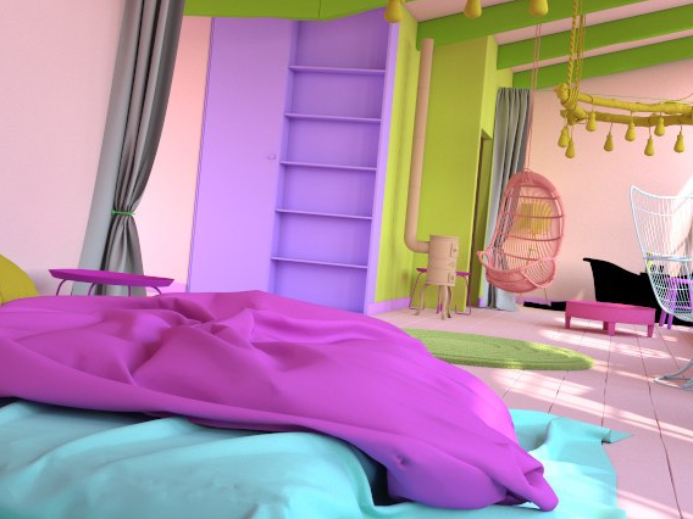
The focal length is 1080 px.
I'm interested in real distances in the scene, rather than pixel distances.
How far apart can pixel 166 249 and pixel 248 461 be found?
850 centimetres

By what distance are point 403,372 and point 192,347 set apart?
755 mm

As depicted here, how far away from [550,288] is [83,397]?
514 inches

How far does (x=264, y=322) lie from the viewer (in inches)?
134

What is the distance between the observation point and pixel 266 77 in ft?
34.5

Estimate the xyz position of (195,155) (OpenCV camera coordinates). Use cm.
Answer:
(-150, -104, 1073)

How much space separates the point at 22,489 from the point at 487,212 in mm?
11648

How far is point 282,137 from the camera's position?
34.6 ft

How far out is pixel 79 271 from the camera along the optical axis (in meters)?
5.36

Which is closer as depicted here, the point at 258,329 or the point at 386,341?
the point at 258,329

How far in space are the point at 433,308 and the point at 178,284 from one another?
3.13 meters

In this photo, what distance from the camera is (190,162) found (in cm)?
1074

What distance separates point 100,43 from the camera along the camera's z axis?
5.74 meters

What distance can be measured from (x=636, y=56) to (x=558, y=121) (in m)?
1.36

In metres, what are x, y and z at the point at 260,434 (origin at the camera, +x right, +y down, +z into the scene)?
(-0.22, 0.44, 2.76)

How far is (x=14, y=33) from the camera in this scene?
4.93 metres

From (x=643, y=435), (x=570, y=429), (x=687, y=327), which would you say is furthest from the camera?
(x=687, y=327)

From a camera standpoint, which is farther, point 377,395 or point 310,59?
point 310,59

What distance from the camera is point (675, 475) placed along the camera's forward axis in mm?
3923

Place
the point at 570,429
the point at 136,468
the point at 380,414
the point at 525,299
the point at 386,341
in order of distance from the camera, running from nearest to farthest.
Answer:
the point at 136,468 → the point at 380,414 → the point at 386,341 → the point at 570,429 → the point at 525,299

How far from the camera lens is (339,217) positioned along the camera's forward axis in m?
10.6

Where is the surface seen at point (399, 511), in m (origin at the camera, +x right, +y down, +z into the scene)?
(0.14, 0.65, 2.85)

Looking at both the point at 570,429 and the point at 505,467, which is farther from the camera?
the point at 570,429
